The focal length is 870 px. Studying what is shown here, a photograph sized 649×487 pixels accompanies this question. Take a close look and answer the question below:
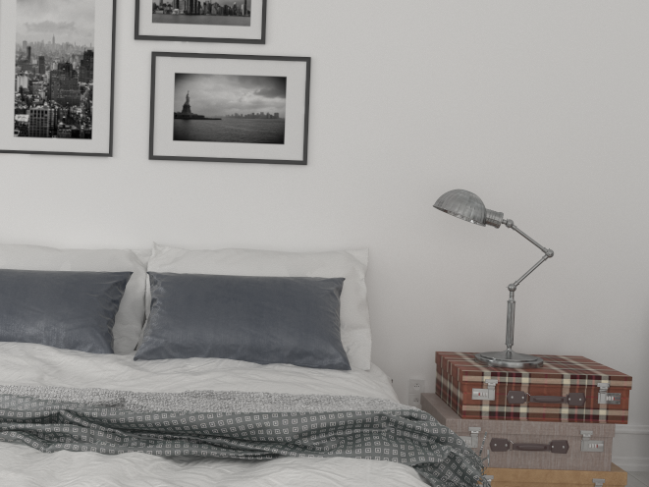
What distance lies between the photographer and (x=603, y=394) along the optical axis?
338cm

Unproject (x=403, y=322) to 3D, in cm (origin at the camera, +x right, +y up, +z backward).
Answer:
(36, -36, -404)

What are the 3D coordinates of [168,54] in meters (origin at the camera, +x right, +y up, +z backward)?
(-0.71, 0.85, -3.91)

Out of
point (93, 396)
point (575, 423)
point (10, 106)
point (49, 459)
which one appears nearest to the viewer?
point (49, 459)

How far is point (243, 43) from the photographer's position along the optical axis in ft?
13.0

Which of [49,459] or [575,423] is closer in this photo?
[49,459]

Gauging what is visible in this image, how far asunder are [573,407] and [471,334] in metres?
0.77

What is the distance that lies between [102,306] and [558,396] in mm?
1783

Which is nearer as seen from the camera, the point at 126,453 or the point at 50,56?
the point at 126,453

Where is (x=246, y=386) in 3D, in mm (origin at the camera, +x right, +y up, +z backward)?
(-246, -452, -2735)

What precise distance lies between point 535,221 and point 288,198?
3.74ft

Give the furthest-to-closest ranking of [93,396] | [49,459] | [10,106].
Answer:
[10,106] > [93,396] > [49,459]

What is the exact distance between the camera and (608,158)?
4096mm

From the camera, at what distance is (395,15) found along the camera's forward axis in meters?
4.00

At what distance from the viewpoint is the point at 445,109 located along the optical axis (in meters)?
4.03

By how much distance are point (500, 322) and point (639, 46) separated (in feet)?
4.60

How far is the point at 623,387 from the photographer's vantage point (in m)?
3.39

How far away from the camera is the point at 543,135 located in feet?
13.4

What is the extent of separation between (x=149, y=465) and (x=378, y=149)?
233 centimetres

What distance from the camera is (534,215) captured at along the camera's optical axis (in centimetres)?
407

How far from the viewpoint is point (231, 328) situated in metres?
3.30

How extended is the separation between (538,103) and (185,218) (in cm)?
169

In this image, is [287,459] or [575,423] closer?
[287,459]
